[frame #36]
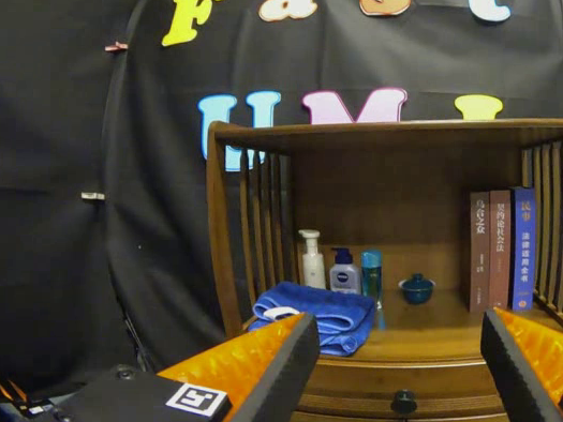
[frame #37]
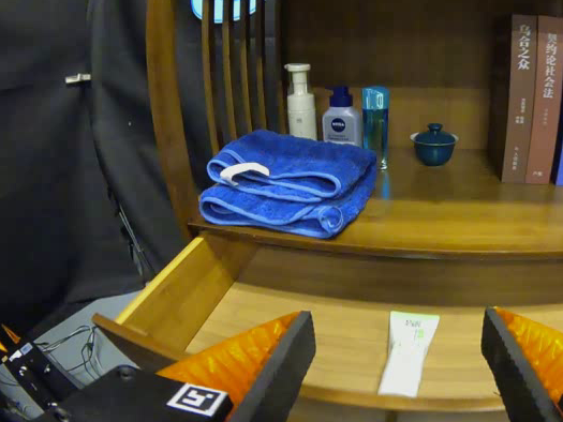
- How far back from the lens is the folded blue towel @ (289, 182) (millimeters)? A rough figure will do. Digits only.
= 389
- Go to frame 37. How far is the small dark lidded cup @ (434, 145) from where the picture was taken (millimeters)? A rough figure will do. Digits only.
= 480
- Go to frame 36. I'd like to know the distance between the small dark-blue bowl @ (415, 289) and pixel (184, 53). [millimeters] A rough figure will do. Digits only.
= 1331
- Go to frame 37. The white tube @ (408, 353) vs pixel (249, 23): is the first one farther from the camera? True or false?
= False.
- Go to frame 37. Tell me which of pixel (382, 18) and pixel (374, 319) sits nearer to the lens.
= pixel (374, 319)
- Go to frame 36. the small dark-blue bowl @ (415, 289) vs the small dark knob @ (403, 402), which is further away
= small dark-blue bowl
